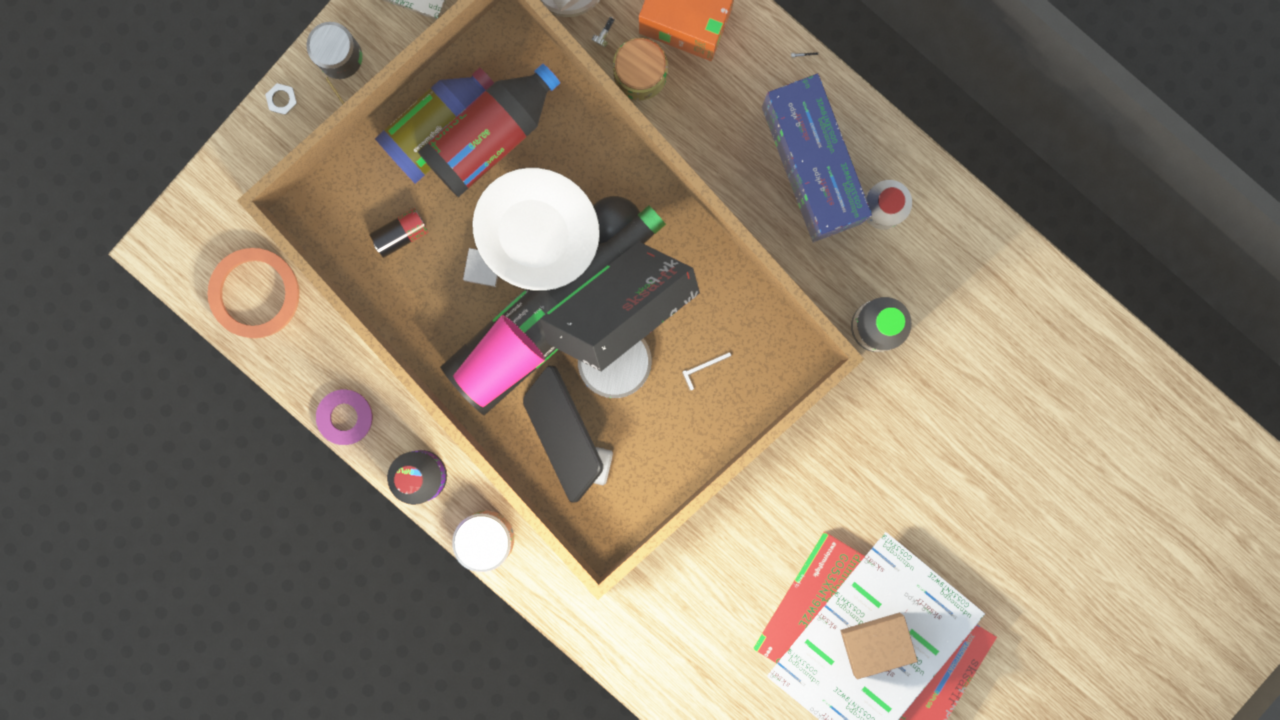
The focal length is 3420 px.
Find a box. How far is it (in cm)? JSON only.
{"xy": [815, 158], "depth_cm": 379.1}
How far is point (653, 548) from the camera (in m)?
3.809
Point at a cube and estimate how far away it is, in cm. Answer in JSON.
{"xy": [479, 270], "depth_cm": 394.3}
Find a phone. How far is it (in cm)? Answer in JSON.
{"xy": [563, 434], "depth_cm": 391.4}
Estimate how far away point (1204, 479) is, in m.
3.980
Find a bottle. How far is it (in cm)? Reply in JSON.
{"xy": [888, 204], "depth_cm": 384.7}
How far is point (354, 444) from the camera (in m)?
3.980
